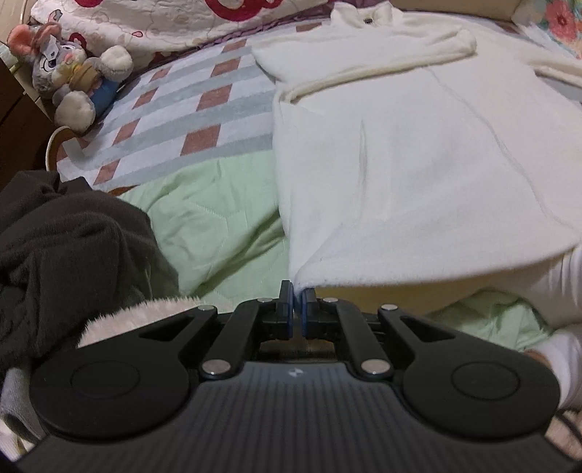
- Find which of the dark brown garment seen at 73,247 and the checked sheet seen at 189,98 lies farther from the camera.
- The checked sheet
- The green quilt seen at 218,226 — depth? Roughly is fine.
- 294 mm
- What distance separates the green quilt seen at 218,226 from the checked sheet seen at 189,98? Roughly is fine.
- 371 mm
